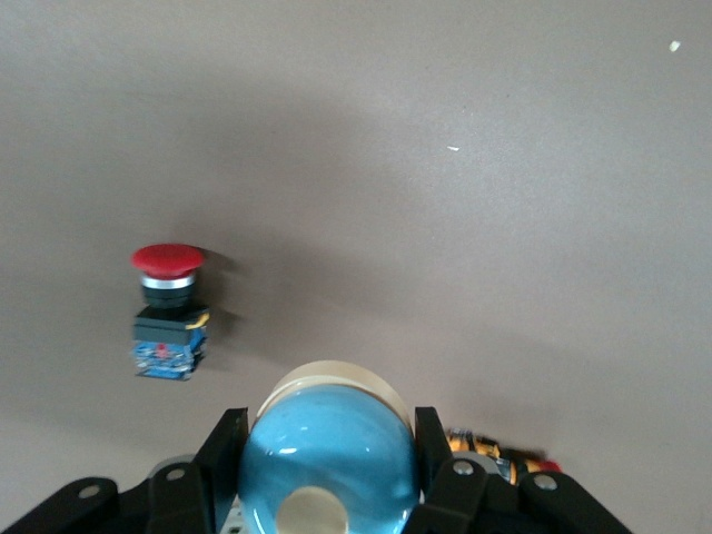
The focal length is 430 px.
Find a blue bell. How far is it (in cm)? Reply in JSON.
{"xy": [327, 474], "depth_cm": 12.1}
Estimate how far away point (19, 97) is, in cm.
24.6
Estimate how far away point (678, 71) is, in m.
0.235
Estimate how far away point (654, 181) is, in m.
0.250
